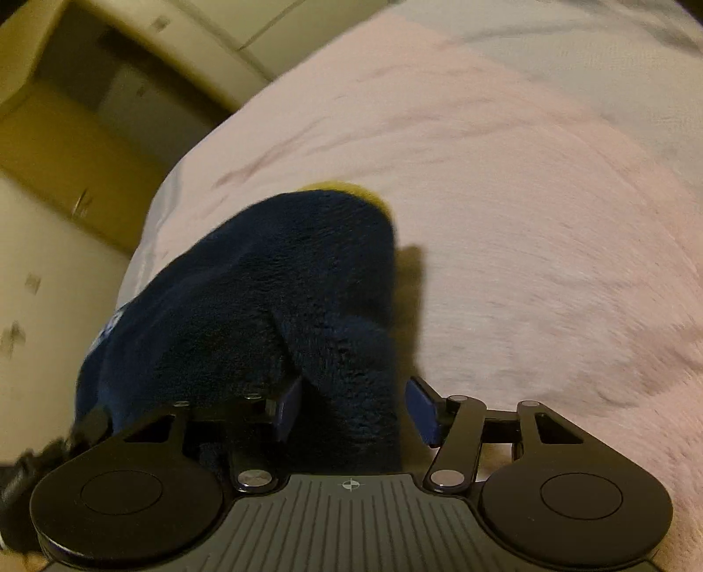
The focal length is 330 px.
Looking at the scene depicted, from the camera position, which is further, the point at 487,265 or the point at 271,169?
the point at 271,169

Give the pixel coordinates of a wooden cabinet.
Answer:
(66, 145)

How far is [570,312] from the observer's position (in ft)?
0.54

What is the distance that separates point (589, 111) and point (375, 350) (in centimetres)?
29.9

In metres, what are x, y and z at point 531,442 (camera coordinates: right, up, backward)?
(0.043, -0.033, -0.065)

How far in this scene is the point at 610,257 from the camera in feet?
0.52

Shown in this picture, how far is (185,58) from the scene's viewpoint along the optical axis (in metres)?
1.26

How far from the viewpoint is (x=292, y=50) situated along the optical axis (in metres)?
1.38

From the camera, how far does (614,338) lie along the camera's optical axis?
14.2cm

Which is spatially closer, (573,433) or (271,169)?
(573,433)

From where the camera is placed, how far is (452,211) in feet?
0.85

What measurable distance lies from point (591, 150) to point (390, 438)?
0.27m

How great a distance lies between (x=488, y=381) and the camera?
18.2cm

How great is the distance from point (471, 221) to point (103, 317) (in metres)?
1.81

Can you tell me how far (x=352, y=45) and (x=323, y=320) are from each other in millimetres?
821

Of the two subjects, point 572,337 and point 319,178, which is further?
point 319,178

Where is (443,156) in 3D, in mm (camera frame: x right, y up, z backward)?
(92, 151, -296)

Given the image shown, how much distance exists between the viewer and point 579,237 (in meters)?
0.18
